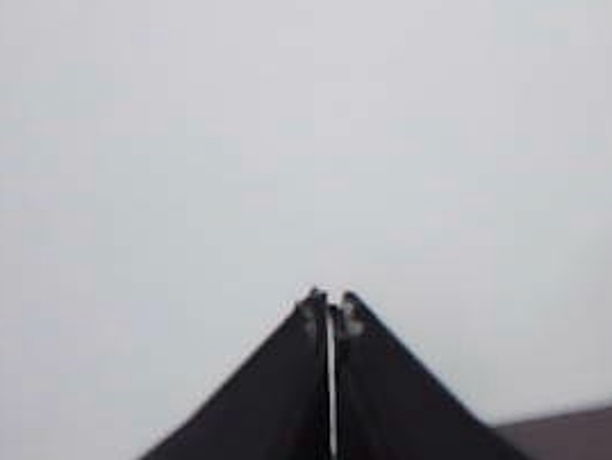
Give me the range from the camera to point (240, 130). Roughly is fine.
771 millimeters
I'd like the distance from the camera to point (92, 126). Roughly is fine.
769 millimeters
I'd like to know the distance between point (551, 146) and point (17, 171). Roughly is fine.
401 millimeters
i need the depth for point (594, 454)
Roughly is fine.
782 millimeters
